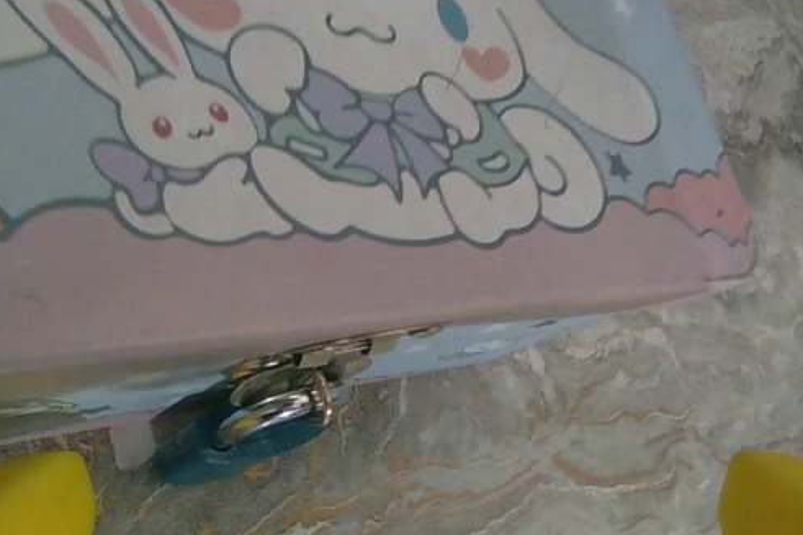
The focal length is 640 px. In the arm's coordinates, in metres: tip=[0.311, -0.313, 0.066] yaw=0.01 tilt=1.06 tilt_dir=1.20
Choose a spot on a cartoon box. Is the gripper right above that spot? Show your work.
Cartoon box: at (355, 98)
Where the gripper would land: (273, 518)
Error right in the image ≈ -0.024 m (measured parallel to the ground, though from here the point appears right of the landing spot)
Error up in the image ≈ 0.042 m
Image right, in the arm's axes = (cos(yaw), sin(yaw)) = (cos(0.01), sin(0.01)) = (1.000, 0.010)
Image up, in the arm's axes = (-sin(yaw), cos(yaw)) = (-0.010, 1.000)
Move = error right · image right + error up · image up = -0.024 · (1.000, 0.010) + 0.042 · (-0.010, 1.000) = (-0.024, 0.042) m
New position = tip + move = (0.311, -0.313) + (-0.024, 0.042) = (0.287, -0.271) m
Distance to move = √((-0.024)² + 0.042²) = 0.048 m
Lined up (within 0.02 m)? 0.048 ≥ 0.02, so no
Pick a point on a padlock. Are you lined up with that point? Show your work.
Padlock: at (211, 450)
Where the gripper would land: (273, 518)
Error right in the image ≈ -0.020 m
Error up in the image ≈ 0.008 m
Image right, in the arm's axes = (cos(yaw), sin(yaw)) = (cos(0.01), sin(0.01)) = (1.000, 0.010)
Image up, in the arm's axes = (-sin(yaw), cos(yaw)) = (-0.010, 1.000)
Move = error right · image right + error up · image up = -0.020 · (1.000, 0.010) + 0.008 · (-0.010, 1.000) = (-0.020, 0.008) m
New position = tip + move = (0.311, -0.313) + (-0.020, 0.008) = (0.291, -0.305) m
Distance to move = √((-0.020)² + 0.008²) = 0.022 m
Lined up (within 0.02 m)? 0.022 ≥ 0.02, so no
